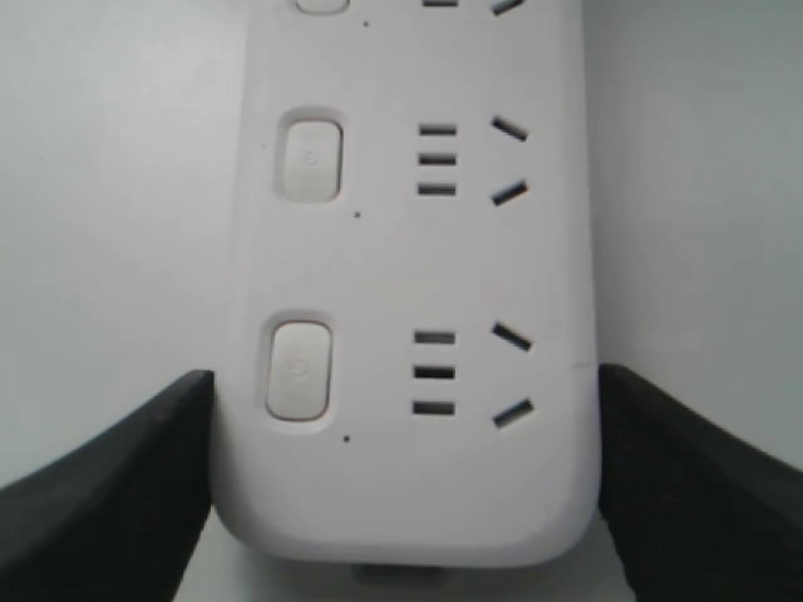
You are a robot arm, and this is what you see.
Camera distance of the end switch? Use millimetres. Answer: 102
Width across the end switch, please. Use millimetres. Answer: 10
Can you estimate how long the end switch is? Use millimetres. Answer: 16
